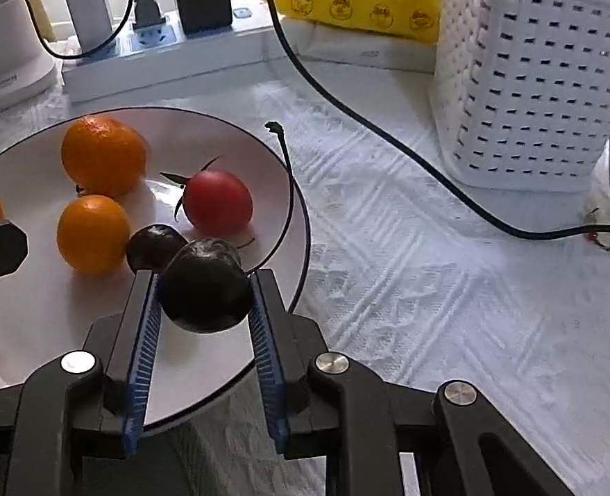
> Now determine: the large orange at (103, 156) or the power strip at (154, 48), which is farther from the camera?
power strip
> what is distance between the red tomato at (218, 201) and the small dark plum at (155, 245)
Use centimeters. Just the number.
3.4
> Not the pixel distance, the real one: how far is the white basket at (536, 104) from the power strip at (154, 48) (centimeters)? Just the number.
24.2
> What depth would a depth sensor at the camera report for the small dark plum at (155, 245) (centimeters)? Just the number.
15.4
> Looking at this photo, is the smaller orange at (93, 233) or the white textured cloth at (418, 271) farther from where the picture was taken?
white textured cloth
